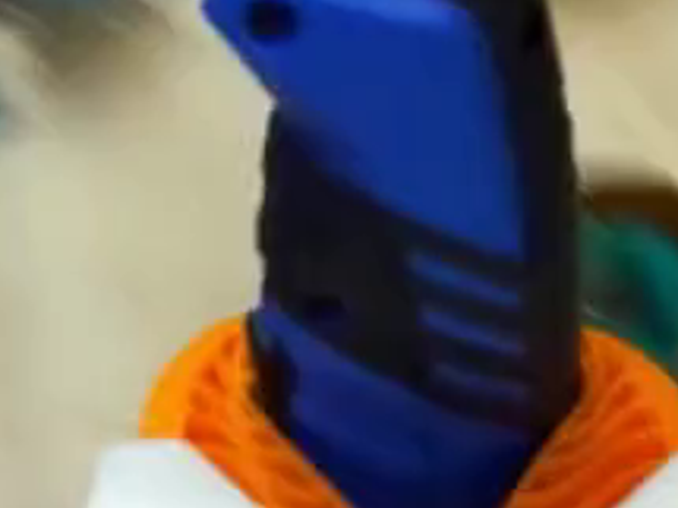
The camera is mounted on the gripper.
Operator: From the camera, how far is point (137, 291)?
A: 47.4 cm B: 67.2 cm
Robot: B
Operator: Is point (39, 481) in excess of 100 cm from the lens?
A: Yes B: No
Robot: B
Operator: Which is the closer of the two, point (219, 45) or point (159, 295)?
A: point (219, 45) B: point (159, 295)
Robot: B
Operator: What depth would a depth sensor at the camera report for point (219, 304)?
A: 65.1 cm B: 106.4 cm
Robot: A
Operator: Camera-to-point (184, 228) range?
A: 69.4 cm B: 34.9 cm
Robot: A
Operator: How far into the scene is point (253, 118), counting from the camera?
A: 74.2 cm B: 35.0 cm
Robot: A
